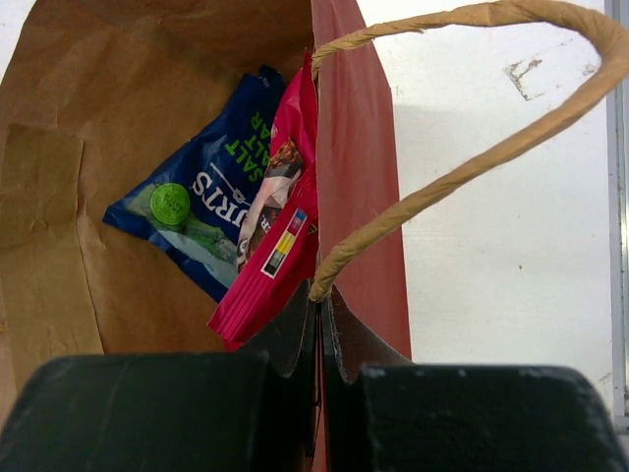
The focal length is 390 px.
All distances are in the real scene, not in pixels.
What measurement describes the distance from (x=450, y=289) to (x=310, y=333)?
336 mm

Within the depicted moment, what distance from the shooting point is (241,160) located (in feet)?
1.000

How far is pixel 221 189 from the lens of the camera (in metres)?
0.297

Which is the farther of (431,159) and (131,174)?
(431,159)

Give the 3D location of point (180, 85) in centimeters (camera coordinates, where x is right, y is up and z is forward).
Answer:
(-10.3, 11.3, 27.7)

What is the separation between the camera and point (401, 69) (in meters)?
0.422

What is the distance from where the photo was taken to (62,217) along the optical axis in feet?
0.761

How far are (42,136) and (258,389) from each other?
248 millimetres

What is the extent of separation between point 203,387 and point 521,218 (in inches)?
16.97

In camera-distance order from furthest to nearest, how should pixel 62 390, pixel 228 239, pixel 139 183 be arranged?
pixel 228 239 → pixel 139 183 → pixel 62 390

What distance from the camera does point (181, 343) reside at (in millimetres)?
284

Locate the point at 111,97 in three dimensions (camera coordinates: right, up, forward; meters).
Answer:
(-0.133, 0.091, 0.242)

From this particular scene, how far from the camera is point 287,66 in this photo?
1.051ft

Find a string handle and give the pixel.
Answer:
(485, 162)

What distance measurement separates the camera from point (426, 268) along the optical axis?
403 mm

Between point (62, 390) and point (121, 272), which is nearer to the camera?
point (62, 390)

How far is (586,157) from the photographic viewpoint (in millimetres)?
403

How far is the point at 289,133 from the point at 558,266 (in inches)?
12.76
